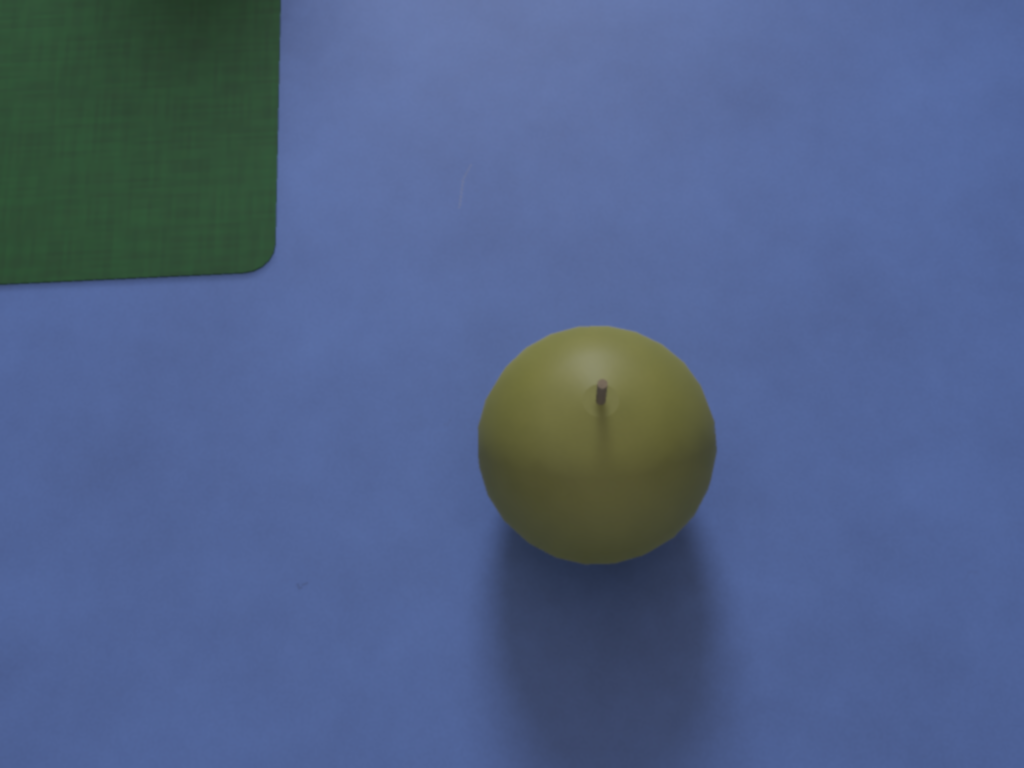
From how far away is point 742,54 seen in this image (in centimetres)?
48.7

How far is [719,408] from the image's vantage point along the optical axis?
0.44 metres

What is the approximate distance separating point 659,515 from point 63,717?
0.17m

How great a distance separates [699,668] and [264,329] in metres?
0.16

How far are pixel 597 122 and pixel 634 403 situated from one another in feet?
0.44

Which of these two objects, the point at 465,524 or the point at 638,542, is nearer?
the point at 638,542

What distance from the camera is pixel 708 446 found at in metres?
0.39

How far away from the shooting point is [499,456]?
1.254ft

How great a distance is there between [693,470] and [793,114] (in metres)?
0.15

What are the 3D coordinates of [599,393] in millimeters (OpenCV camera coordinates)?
(21, 2, 367)

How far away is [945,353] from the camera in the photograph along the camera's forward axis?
0.44m

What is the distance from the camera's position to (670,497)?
37.7 centimetres

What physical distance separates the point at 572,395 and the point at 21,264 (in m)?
0.19

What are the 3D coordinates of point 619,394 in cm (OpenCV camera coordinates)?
(2.7, 0.3, 37.4)

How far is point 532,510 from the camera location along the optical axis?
37.9 centimetres

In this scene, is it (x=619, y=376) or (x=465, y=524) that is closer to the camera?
(x=619, y=376)

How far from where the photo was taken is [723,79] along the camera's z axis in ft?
1.58

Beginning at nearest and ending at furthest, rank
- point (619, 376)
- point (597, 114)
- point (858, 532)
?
point (619, 376), point (858, 532), point (597, 114)

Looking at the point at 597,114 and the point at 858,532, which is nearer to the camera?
the point at 858,532

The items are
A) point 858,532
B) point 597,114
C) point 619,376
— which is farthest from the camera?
point 597,114

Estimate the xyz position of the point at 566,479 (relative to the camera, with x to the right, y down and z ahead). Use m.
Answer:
(0.013, 0.024, 0.371)

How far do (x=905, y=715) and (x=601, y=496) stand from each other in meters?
0.10

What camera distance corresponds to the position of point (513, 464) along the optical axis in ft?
1.24
